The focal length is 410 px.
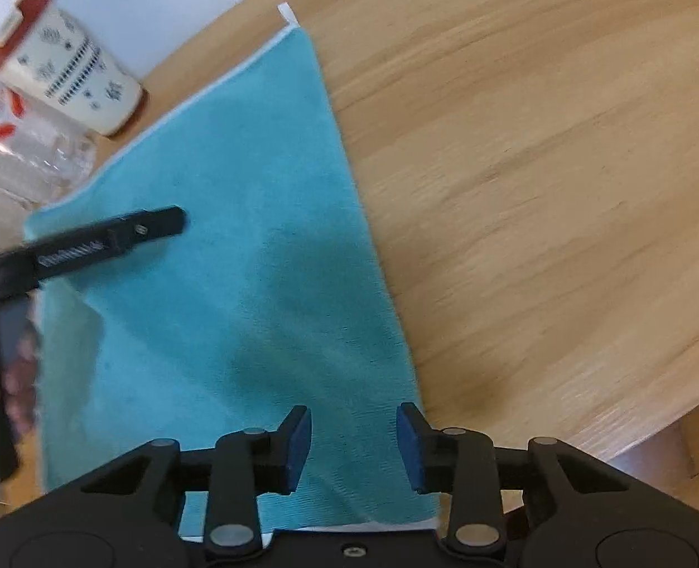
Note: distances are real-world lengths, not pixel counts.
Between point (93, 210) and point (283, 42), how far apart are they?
0.701 feet

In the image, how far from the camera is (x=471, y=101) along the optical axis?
20.4 cm

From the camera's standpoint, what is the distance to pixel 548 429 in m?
0.144

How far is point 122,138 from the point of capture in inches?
13.48

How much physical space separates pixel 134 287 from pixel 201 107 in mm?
149

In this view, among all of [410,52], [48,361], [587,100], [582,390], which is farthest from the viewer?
[48,361]

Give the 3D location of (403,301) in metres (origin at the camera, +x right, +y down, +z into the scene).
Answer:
(0.025, 0.008, 0.185)

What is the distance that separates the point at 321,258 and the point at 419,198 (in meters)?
0.057

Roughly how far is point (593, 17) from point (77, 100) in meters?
0.432

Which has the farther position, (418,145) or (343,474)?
(418,145)

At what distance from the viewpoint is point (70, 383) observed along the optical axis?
0.264m

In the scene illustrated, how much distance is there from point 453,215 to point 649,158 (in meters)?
0.109

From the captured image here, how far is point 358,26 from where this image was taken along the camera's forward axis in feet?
0.850

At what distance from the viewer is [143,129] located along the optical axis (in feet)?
1.075

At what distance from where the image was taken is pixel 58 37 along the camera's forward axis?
254 millimetres

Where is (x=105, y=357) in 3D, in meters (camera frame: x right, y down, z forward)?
(-0.173, 0.048, 0.250)

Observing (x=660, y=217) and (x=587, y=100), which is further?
(x=587, y=100)

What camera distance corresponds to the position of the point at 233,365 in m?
0.203

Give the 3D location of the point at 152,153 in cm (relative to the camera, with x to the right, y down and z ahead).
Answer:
(-15.9, -10.9, 29.6)

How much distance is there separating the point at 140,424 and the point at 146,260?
0.357 ft

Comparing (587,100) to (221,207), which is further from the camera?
(221,207)

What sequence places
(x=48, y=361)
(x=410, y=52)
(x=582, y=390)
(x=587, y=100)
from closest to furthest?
(x=582, y=390), (x=587, y=100), (x=410, y=52), (x=48, y=361)

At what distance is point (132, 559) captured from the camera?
1.71 inches
